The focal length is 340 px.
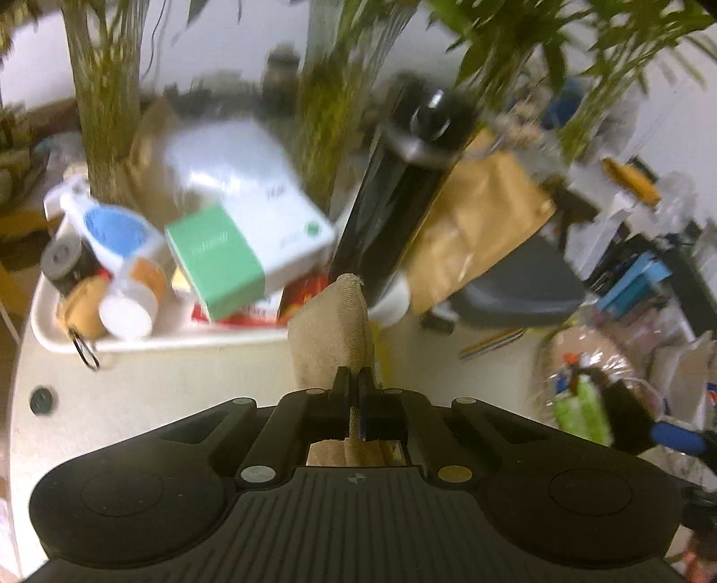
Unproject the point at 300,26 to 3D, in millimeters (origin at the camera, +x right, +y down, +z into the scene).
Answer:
(-129, -639, 581)

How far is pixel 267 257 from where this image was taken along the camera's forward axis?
0.265m

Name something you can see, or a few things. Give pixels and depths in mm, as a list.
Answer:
- tall black flask [398,202]: 256 mm
- white tray [134,343]: 252 mm
- tan cloth pouch [329,332]: 157 mm
- green-and-white box [244,237]: 266 mm

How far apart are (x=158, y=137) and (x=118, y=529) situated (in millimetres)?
407

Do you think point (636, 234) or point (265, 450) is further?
point (636, 234)

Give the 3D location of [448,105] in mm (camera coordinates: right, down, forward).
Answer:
(63, -130, 192)

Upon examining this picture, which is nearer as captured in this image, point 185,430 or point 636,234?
point 185,430

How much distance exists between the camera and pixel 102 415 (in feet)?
0.726

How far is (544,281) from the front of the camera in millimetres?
364

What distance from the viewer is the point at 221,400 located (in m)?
0.270

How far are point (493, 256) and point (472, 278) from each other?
3.2 centimetres

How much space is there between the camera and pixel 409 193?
0.820 ft

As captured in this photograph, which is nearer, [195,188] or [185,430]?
[185,430]

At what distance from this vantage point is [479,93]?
1.206 ft

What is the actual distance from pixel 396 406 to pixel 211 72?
0.842m

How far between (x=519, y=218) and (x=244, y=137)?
324 mm

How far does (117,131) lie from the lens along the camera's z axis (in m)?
0.262

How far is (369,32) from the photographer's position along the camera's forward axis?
0.235 metres
